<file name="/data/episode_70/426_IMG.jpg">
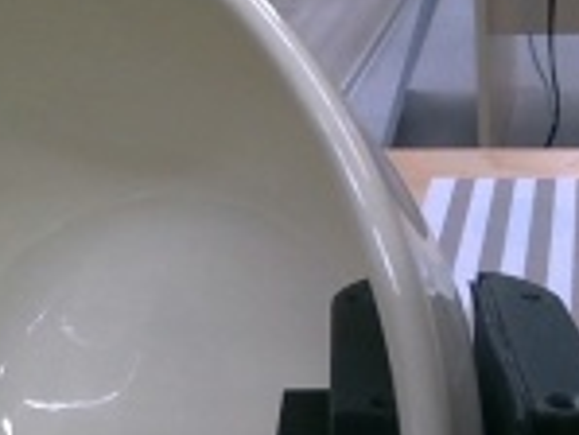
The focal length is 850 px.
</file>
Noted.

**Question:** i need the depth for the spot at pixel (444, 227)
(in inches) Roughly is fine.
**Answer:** It's roughly 17 inches from the lens.

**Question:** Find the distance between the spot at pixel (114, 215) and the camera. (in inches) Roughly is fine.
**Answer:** Roughly 7 inches from the viewpoint.

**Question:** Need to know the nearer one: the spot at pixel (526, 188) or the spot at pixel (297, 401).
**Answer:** The spot at pixel (297, 401), it seems.

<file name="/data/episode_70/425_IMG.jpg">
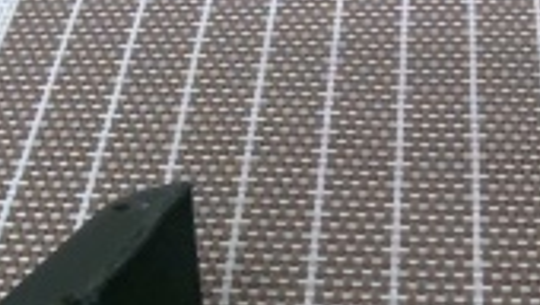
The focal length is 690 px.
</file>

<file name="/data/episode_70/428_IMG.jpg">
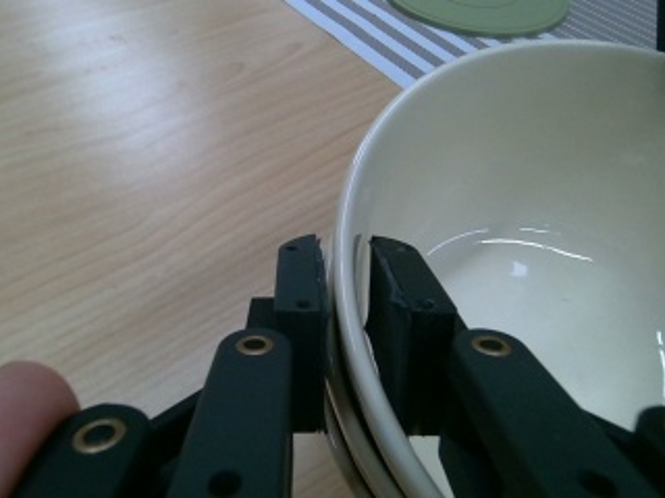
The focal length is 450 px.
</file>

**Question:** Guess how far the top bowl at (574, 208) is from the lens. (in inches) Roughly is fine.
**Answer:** 7 inches from the camera.

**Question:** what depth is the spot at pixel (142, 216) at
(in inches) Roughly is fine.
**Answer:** About 9 inches from the camera.

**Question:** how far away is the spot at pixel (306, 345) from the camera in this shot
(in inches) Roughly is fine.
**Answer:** Estimated at 3 inches.

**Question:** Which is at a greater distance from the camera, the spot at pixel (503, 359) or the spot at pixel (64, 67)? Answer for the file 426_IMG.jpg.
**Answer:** The farther one is the spot at pixel (64, 67).

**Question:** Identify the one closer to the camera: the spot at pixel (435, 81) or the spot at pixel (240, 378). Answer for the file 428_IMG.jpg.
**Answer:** The spot at pixel (240, 378) is in front.

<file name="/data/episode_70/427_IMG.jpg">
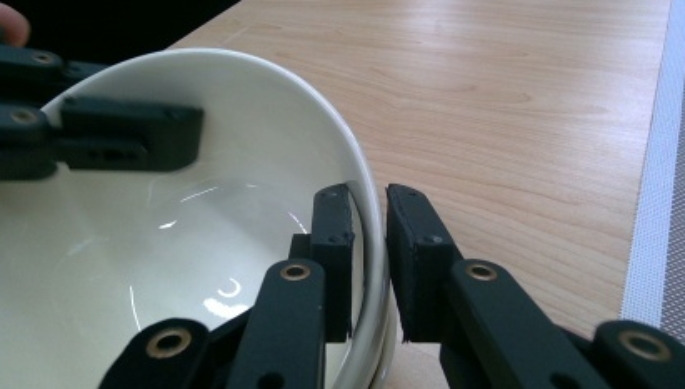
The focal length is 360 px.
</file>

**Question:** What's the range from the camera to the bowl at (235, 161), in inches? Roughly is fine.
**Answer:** Roughly 6 inches from the viewpoint.

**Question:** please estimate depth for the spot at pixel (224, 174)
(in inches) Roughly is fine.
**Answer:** Looks like 6 inches.

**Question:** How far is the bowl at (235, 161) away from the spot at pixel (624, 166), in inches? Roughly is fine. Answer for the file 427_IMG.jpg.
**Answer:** I'd say 9 inches.

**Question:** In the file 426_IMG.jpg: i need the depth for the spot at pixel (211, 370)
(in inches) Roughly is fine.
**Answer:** It's roughly 7 inches from the lens.

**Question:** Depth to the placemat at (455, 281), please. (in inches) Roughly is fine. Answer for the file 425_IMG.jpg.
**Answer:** The depth is 4 inches.

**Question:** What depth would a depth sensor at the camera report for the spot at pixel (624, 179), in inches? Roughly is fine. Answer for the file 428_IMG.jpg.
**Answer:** It's 7 inches away.

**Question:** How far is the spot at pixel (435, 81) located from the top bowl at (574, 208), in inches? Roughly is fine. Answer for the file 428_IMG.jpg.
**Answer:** Best guess: 4 inches.

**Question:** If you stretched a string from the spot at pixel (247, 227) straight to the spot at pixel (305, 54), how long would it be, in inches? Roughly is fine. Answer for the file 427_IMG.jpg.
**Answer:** It comes to 11 inches.

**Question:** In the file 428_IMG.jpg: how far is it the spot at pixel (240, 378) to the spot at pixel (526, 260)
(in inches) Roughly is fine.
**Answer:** That's roughly 6 inches.

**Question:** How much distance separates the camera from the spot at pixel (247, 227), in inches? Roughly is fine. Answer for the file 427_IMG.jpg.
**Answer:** Depth: 6 inches.

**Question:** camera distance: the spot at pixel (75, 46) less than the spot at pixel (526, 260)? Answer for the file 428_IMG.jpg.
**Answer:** no

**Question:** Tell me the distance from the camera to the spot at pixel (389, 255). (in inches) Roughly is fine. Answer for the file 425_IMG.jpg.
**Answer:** The camera is 4 inches from the spot at pixel (389, 255).

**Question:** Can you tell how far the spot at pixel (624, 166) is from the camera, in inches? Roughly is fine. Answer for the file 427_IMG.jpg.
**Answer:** 9 inches from the camera.

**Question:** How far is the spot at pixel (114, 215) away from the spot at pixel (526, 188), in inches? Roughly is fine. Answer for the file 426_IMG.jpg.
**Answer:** Just about 13 inches.

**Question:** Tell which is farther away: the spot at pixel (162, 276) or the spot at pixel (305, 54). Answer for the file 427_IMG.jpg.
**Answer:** I'd go with the spot at pixel (305, 54).

